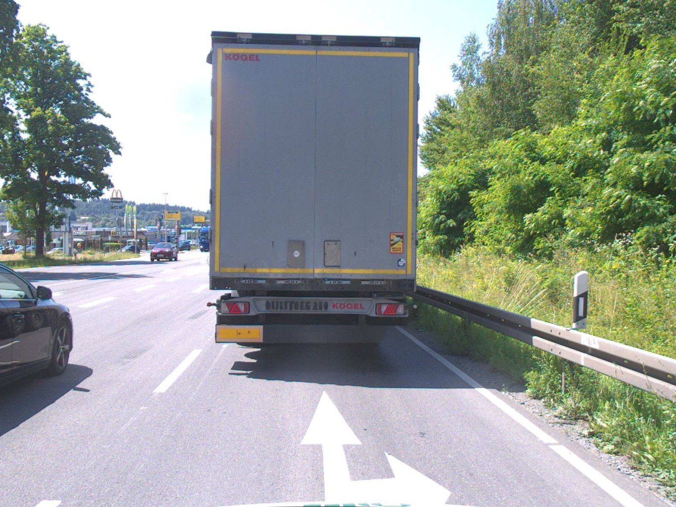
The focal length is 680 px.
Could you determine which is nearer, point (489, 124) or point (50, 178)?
point (489, 124)

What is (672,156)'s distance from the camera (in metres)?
13.6

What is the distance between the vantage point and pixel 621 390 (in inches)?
221

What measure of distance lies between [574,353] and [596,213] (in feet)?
32.6

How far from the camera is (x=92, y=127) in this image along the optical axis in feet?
174

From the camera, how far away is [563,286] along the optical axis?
14145mm

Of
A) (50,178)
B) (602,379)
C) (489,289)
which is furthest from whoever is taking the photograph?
(50,178)

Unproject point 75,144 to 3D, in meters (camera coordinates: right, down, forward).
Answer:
(-22.49, -8.89, 57.92)

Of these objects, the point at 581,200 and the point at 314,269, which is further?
the point at 581,200

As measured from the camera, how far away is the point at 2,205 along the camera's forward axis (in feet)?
190

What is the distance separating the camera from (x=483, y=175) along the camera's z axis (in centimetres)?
2977

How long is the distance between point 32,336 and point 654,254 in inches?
466

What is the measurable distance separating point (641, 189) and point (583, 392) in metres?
9.30

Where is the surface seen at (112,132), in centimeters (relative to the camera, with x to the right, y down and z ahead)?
(-1879, -959, 5641)

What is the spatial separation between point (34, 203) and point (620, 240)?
4589 cm

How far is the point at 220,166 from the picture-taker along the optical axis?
27.0 feet

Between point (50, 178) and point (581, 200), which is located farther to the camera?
point (50, 178)

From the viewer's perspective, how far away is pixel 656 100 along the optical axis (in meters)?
14.6

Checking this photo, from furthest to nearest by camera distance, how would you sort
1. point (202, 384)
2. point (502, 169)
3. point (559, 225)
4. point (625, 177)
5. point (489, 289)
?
point (502, 169), point (559, 225), point (489, 289), point (625, 177), point (202, 384)

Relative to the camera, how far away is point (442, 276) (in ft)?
80.0

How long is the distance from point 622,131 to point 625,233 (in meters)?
2.30

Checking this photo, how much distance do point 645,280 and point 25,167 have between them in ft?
167

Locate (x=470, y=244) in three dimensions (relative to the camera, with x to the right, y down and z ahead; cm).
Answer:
(553, -34, 2859)
